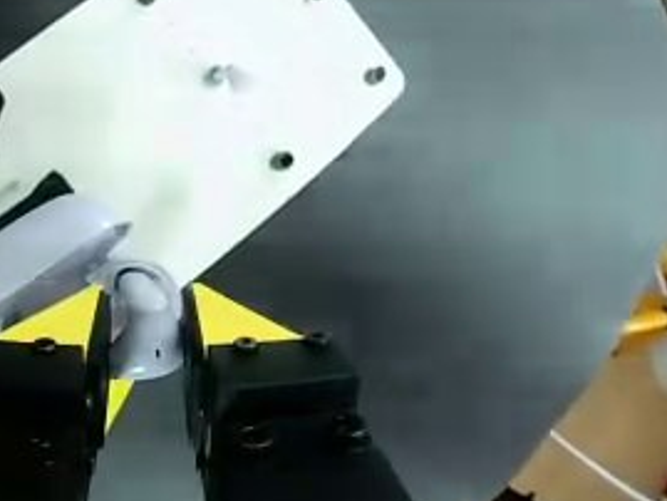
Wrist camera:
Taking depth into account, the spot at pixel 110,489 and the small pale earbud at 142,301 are 23.3 cm apart.
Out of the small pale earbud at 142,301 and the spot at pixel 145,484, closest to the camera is the small pale earbud at 142,301.
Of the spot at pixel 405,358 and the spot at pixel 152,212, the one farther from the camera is the spot at pixel 405,358.
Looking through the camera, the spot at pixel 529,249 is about 39.1 cm away.
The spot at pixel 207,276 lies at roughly 29.0 cm from the camera.
